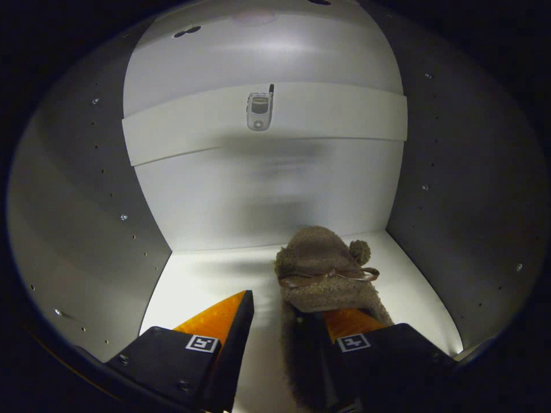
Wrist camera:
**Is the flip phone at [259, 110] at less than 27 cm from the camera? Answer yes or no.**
Yes.

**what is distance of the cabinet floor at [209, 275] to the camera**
About 21.2 cm.

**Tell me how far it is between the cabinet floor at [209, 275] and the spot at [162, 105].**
About 23.5 cm.

